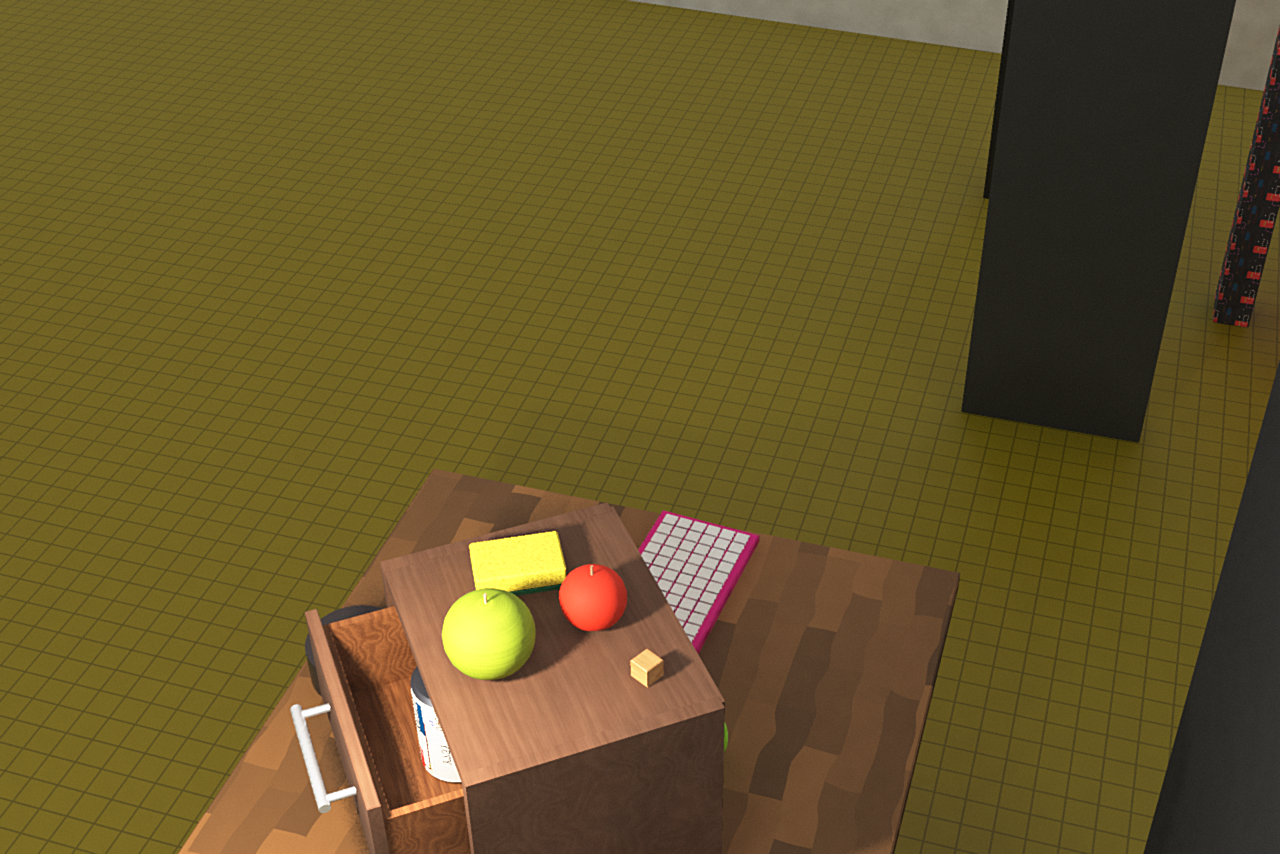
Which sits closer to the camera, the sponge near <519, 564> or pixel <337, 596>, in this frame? sponge near <519, 564>
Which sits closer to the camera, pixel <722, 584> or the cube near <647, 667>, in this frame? cube near <647, 667>
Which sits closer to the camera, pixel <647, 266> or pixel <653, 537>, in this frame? pixel <653, 537>
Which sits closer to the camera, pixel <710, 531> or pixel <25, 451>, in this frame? pixel <710, 531>
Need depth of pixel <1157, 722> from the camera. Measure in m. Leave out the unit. 2.61
